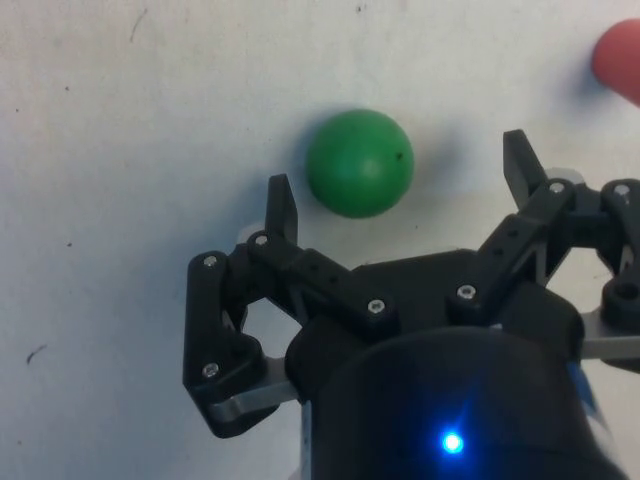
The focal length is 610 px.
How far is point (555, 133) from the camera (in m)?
0.276
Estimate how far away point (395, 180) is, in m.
0.236
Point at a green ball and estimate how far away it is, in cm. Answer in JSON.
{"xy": [361, 154], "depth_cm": 22.8}
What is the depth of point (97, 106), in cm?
23.6
